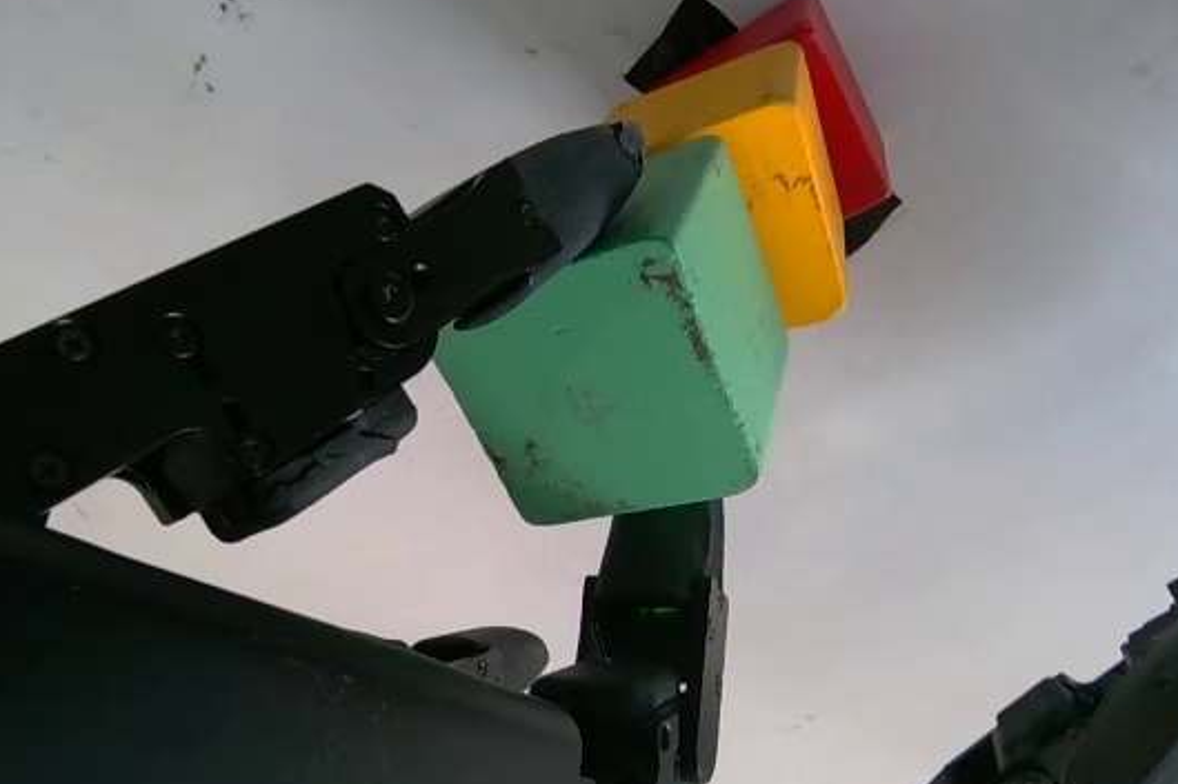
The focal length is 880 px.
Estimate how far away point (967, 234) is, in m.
0.257
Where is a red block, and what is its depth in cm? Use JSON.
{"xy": [796, 21], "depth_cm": 20.0}
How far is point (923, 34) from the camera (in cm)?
22.8
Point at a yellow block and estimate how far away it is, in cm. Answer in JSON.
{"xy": [752, 103], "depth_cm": 16.4}
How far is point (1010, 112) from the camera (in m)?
0.234
